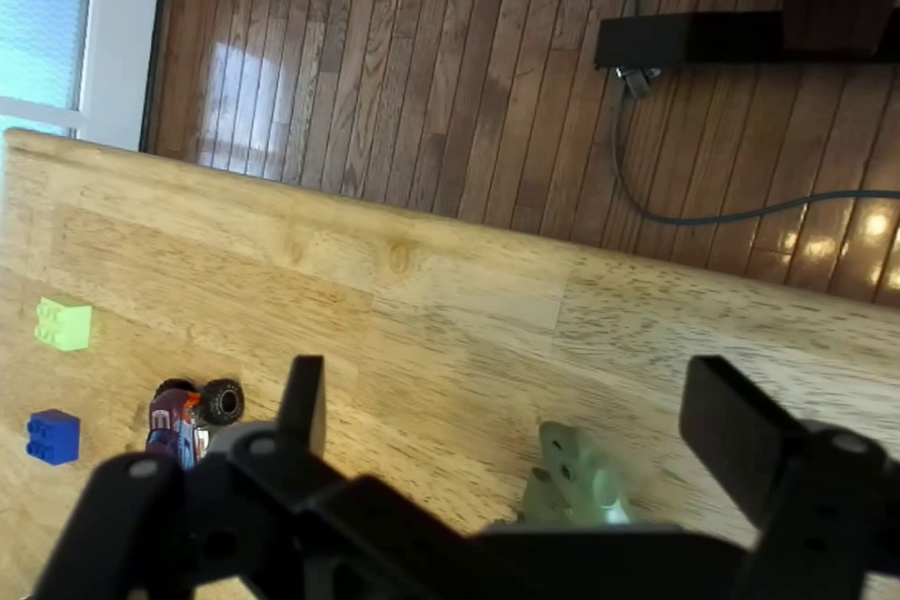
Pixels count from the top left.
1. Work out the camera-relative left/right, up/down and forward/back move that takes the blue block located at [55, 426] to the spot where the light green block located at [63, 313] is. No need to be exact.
right: 1 cm, up: 8 cm and back: 1 cm
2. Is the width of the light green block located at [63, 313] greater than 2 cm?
yep
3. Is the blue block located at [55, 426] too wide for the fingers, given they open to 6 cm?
nope
